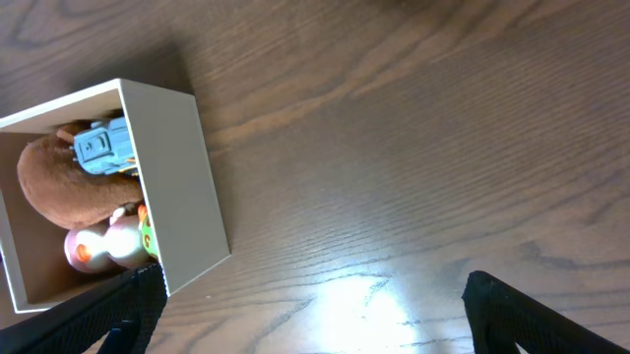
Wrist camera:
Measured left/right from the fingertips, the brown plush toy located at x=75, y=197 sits 9.4 inches to the left.
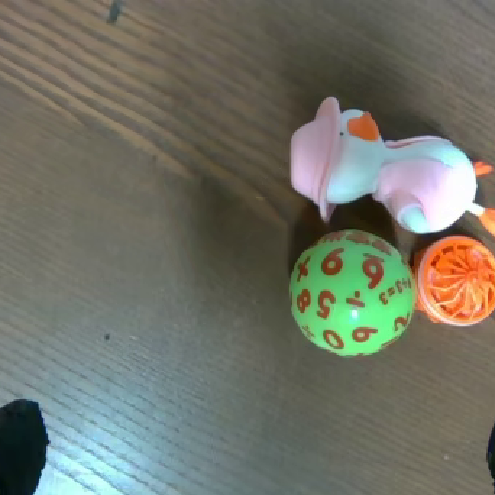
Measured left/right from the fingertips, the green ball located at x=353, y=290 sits 1.8 inches to the right.
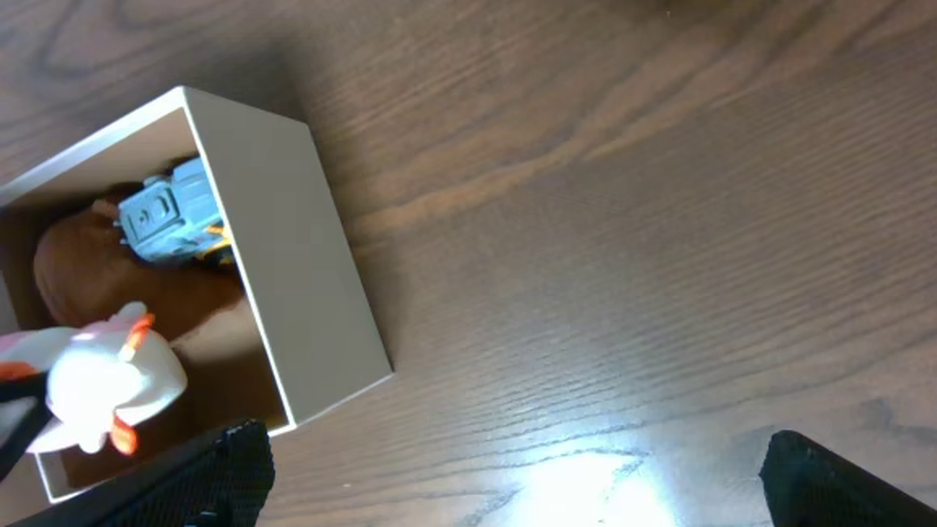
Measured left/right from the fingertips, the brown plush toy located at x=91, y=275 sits 10.3 inches to the left.
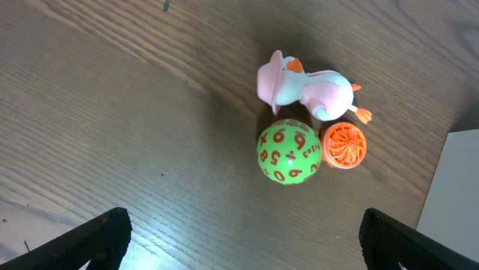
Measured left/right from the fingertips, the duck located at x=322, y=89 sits 3.3 inches to the right.
